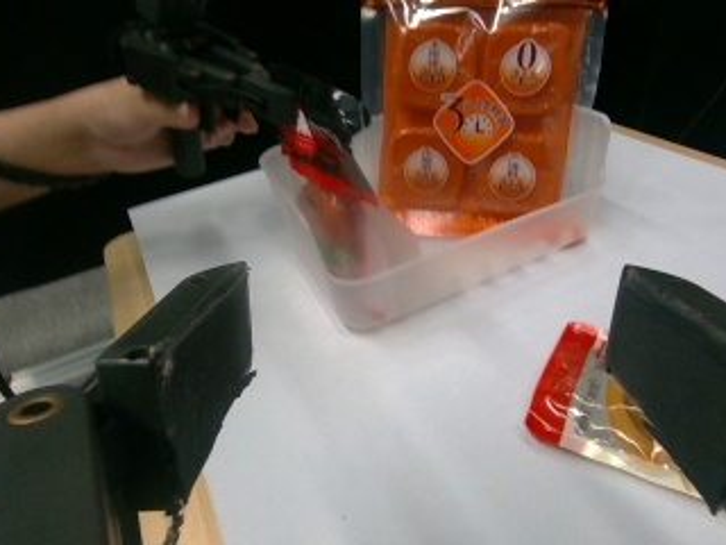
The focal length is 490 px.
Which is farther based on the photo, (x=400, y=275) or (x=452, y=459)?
(x=400, y=275)

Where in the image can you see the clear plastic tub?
(445, 266)

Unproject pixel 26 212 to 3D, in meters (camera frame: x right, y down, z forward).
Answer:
(-0.881, -0.157, 1.310)

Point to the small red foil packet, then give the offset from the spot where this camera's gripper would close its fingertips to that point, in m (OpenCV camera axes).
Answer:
(321,157), offset (-0.039, -0.080, 0.196)

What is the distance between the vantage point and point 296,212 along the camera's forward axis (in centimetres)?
33.0

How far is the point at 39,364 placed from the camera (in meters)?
1.364

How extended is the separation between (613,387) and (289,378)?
0.189 m

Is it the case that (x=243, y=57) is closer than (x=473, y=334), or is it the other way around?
(x=473, y=334)

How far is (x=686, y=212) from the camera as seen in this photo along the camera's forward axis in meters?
0.396

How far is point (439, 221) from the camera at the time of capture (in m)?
0.412

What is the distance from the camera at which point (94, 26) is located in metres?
1.018

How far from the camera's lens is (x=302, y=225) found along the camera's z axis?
0.327 meters

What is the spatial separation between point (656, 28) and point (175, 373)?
1.605 metres

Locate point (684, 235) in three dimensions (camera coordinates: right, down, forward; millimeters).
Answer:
(250, -29, 373)

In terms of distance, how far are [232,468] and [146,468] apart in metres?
0.215

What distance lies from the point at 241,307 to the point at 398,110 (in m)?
0.331

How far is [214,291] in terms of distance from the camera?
0.286 feet

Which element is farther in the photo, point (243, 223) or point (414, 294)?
point (243, 223)

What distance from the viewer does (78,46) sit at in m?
1.023
